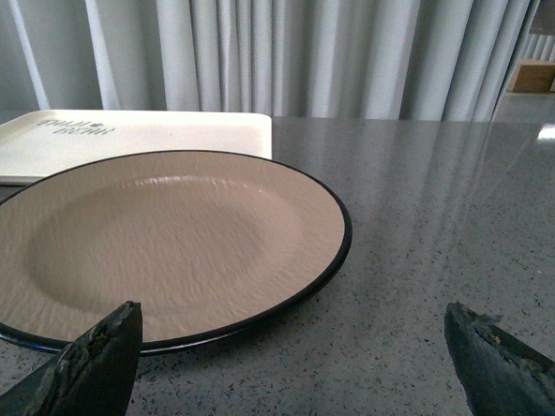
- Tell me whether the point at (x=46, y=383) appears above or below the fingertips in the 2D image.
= Below
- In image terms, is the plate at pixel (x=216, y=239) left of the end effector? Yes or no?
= Yes
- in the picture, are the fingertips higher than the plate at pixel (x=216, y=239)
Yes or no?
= No
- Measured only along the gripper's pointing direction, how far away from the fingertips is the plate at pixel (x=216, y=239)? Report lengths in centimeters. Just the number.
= 14.6
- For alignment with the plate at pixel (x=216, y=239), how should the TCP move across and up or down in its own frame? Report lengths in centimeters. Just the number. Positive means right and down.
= (-3.6, 6.6)
